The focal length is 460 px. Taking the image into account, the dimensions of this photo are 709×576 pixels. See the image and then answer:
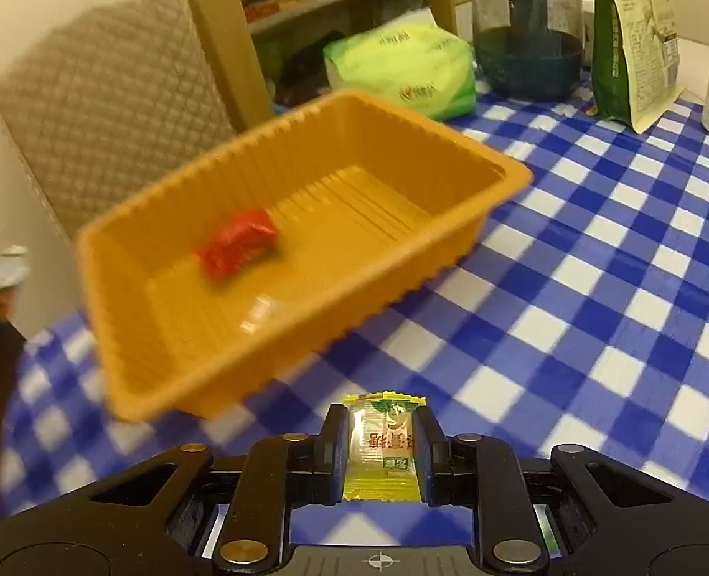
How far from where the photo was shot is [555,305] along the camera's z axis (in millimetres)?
274

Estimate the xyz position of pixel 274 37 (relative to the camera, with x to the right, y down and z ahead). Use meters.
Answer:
(-0.225, -0.688, 1.138)

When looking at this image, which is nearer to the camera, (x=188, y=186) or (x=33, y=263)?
(x=188, y=186)

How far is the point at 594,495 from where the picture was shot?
0.213 ft

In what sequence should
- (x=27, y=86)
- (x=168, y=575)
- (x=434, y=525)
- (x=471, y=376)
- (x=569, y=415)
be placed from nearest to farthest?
(x=168, y=575) < (x=434, y=525) < (x=569, y=415) < (x=471, y=376) < (x=27, y=86)

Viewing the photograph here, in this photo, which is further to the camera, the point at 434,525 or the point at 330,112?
the point at 330,112

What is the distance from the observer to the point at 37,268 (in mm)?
1000

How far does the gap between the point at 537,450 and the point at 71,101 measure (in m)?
0.887

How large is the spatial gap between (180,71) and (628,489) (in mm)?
948

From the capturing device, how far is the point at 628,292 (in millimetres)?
268

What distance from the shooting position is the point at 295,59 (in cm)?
113.6

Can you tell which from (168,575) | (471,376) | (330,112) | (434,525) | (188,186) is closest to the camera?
(168,575)

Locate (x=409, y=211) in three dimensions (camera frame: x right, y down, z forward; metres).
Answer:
(0.043, -0.059, 0.358)

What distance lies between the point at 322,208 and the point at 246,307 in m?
0.111

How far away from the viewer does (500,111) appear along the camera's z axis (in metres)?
0.443

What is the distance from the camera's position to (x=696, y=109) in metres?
0.411

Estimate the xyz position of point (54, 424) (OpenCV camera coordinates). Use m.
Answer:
(-0.224, 0.098, 0.284)

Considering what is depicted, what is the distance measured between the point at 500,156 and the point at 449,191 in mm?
51

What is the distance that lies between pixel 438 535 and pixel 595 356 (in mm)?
136

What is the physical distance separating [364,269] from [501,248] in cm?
13.0

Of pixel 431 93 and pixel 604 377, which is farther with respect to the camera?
pixel 431 93

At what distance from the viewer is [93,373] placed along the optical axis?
0.310 metres

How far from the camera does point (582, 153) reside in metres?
0.375
